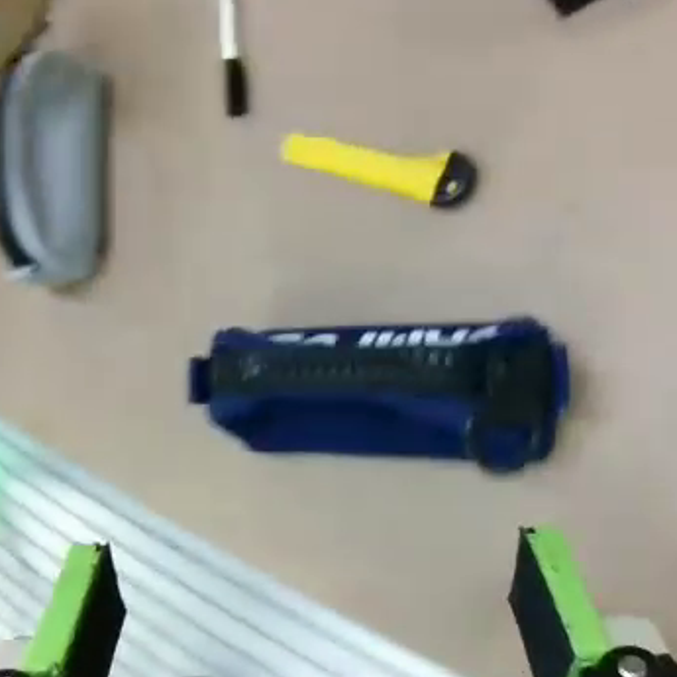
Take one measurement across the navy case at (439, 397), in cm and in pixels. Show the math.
True size ≈ 20.5 cm
Edges: (205, 407), (570, 393)
Size in the image = √((570 - 205)² + (407 - 393)²) = 365 px
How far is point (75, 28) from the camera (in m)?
0.659
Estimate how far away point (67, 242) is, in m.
0.560
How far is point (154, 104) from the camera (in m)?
0.583
